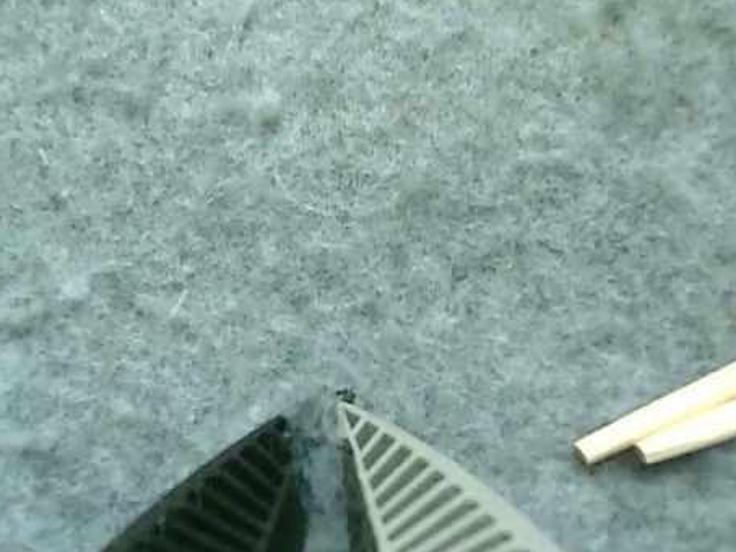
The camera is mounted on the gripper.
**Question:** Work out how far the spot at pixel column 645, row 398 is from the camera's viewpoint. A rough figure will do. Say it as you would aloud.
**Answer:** Thirteen centimetres.

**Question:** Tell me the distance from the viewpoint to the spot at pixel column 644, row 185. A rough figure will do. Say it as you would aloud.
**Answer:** Thirteen centimetres.

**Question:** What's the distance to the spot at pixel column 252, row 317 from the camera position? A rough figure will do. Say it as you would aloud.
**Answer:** Fourteen centimetres.

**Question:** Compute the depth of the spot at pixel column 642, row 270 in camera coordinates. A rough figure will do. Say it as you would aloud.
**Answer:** Thirteen centimetres.

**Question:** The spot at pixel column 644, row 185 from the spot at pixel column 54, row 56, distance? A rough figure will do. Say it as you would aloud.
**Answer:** Eleven centimetres.

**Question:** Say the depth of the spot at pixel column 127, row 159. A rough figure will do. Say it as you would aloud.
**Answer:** Fourteen centimetres.

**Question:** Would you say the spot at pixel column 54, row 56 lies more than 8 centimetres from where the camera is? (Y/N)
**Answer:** Y.

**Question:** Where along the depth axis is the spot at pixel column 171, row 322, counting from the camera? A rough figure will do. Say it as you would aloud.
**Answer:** Fourteen centimetres.

